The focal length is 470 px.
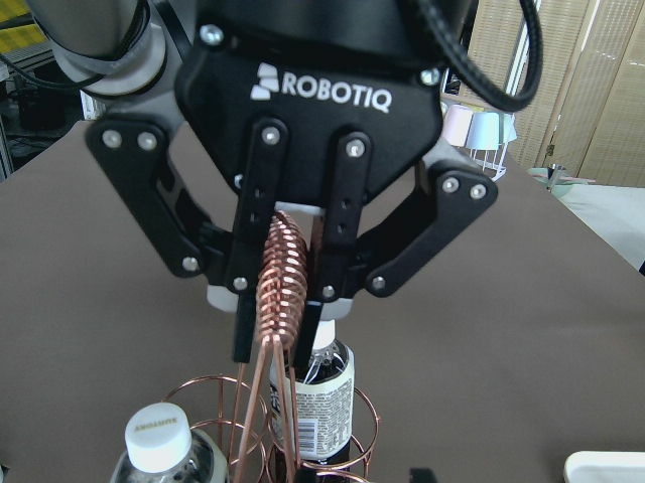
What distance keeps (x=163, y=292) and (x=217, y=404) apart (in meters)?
0.220

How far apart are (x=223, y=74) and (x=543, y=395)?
0.568 metres

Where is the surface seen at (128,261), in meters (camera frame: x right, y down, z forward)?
(-0.304, 0.033, 0.727)

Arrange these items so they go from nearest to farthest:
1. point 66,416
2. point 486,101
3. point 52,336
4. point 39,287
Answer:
point 486,101
point 66,416
point 52,336
point 39,287

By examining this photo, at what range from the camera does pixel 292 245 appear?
0.179 meters

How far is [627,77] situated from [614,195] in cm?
80.9

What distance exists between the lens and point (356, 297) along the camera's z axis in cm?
69.7

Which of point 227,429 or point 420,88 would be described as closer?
point 420,88

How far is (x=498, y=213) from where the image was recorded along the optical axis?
0.993 m

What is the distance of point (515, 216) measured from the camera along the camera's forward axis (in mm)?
985

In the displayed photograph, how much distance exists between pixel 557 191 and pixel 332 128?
1345 millimetres

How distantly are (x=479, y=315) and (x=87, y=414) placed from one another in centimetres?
51.9

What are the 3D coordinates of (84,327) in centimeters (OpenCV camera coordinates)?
(-30.5, 11.2, 59.3)

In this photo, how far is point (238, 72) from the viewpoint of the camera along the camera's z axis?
130 millimetres

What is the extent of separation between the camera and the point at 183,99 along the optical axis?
0.439ft

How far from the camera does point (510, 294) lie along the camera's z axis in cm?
73.6

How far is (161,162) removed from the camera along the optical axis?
0.142 meters

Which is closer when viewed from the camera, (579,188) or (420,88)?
(420,88)

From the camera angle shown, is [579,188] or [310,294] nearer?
[310,294]

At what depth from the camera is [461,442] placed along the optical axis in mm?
492

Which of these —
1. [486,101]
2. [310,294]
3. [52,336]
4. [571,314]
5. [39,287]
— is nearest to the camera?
[486,101]

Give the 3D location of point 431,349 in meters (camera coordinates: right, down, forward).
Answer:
(0.142, 0.145, 0.613)

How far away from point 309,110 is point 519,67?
1.331 m
